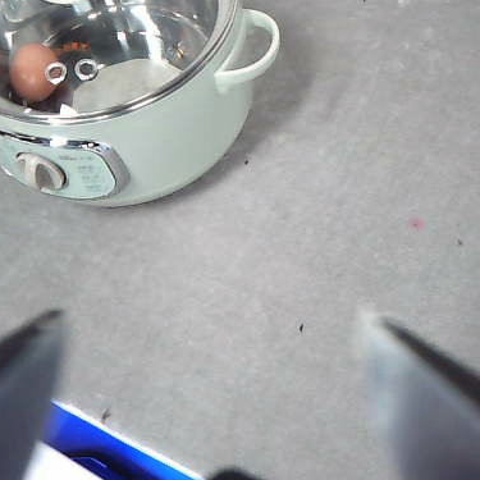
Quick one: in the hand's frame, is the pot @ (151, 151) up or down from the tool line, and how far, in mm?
down 44mm

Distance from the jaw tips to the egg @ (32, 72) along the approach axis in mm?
399mm

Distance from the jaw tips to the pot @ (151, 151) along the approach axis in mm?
323mm

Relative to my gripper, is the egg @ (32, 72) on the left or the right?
left

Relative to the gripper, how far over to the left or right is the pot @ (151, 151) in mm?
left 55mm

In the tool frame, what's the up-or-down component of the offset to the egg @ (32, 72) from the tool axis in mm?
up 5mm

